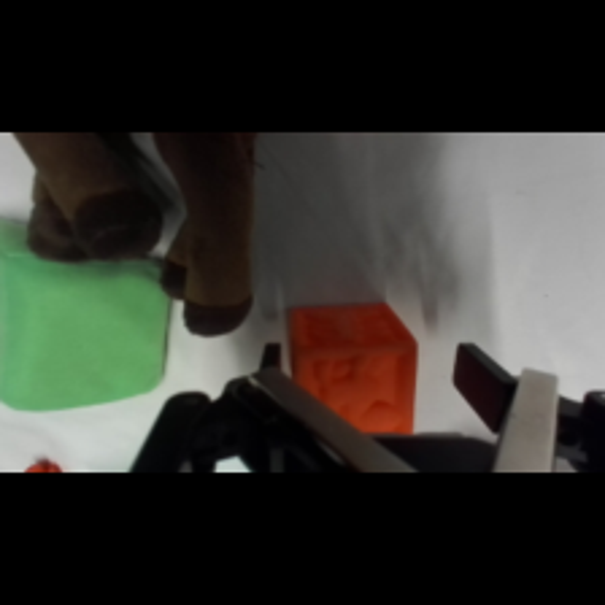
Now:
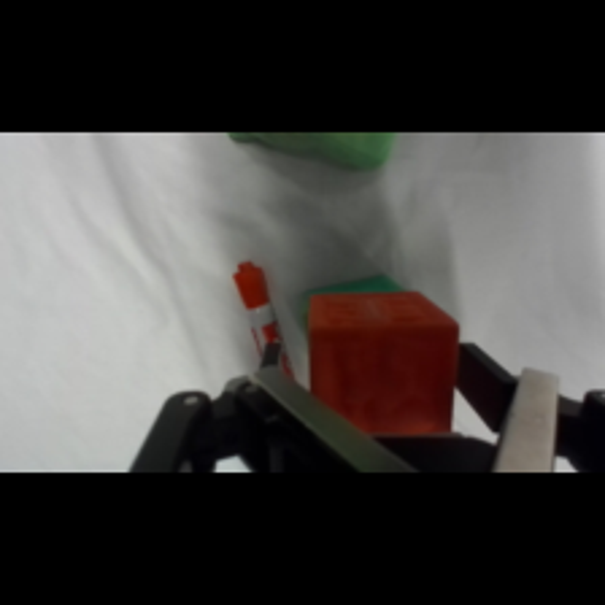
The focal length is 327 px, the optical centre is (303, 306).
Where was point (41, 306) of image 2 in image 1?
out of view
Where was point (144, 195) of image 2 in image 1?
out of view
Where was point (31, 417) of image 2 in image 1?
out of view
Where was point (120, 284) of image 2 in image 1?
out of view
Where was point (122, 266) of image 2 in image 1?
out of view
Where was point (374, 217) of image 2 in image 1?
hidden
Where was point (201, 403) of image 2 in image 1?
on the gripper
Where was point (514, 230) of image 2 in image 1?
hidden
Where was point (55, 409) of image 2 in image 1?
out of view
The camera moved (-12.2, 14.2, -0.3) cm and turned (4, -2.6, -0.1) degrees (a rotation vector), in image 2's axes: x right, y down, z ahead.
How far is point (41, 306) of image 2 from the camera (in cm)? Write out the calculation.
Same point in image 1: out of view, so can't triangulate
Estimated depth ≈ 22.4 cm
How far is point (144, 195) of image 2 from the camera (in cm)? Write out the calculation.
Same point in image 1: out of view, so can't triangulate
Estimated depth ≈ 20.5 cm
